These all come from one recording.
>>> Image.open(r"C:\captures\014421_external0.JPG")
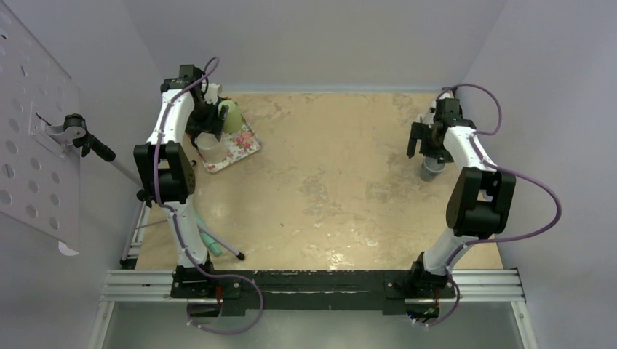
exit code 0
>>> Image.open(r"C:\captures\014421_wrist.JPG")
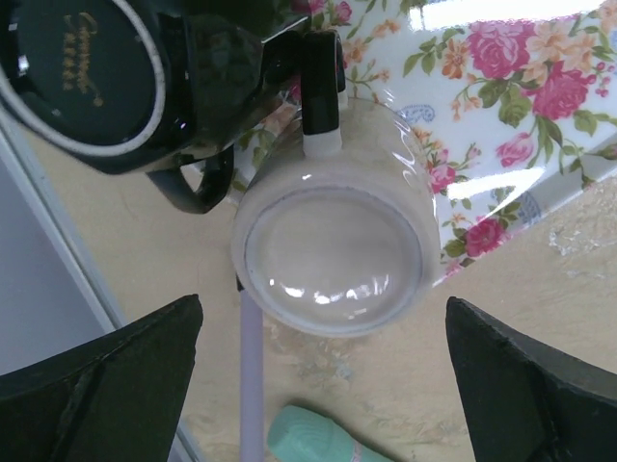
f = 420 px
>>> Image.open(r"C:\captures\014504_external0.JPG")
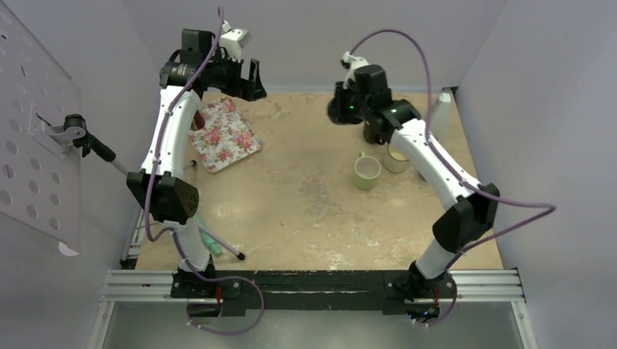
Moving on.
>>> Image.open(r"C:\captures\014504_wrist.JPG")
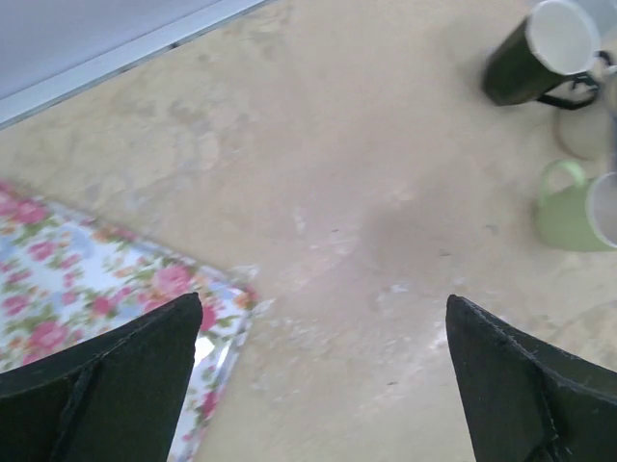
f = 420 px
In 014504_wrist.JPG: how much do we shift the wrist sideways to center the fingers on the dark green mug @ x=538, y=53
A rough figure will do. Probably 20 cm right.
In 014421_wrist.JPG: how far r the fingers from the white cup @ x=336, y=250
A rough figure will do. I estimate 2 cm.
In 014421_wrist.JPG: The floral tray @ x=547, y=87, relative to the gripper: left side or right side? Right for the floral tray @ x=547, y=87.
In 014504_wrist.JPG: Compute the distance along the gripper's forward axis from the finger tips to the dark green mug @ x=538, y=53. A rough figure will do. Around 33 cm to go.
